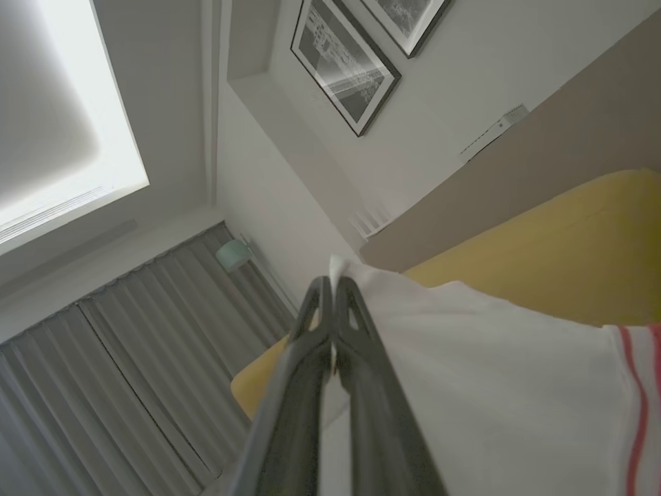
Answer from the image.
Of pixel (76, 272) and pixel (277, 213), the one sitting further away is pixel (76, 272).
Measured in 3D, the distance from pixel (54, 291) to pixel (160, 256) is 3.1 ft.
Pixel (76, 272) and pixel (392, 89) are 10.6 ft apart.
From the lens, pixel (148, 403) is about 9.7 ft away.
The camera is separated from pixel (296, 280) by 9.6 ft.
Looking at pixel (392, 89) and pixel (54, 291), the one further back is pixel (54, 291).
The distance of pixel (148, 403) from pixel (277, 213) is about 7.0 ft.
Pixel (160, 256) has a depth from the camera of 11.2 ft.
